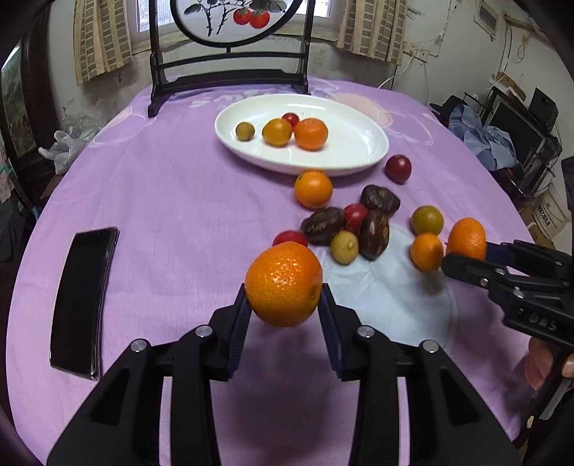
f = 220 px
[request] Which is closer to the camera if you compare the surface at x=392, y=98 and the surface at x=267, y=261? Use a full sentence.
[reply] The nearer to the camera, of the surface at x=392, y=98 and the surface at x=267, y=261, is the surface at x=267, y=261.
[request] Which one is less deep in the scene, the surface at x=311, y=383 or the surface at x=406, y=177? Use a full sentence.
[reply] Measured from the camera, the closer of the surface at x=311, y=383 and the surface at x=406, y=177 is the surface at x=311, y=383.
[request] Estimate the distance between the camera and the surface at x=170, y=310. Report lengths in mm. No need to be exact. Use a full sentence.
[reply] In this image, the depth of the surface at x=170, y=310 is roughly 153 mm.
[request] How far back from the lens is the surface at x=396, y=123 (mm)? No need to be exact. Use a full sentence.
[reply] From where the picture was taken, the surface at x=396, y=123 is about 392 mm away.
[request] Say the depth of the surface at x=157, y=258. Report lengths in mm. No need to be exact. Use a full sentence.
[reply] From where the picture was taken, the surface at x=157, y=258 is about 178 mm away.
